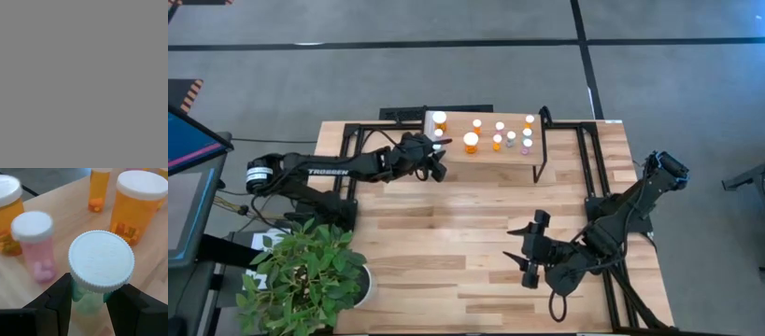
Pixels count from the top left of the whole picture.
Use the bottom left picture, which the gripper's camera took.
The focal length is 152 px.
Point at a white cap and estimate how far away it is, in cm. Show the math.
Position in the image: (101, 262)
Opposite edges: (69, 266), (134, 256)
Size in the image = sqrt((134 - 69)^2 + (266 - 256)^2) = 66 px
True size ≈ 3.2 cm
Distance = focal length * true size / size in the image = 152 * 3.2 / 66 = 7.4 cm
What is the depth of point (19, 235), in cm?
9.3
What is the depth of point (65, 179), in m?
2.402
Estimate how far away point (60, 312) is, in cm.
6.4
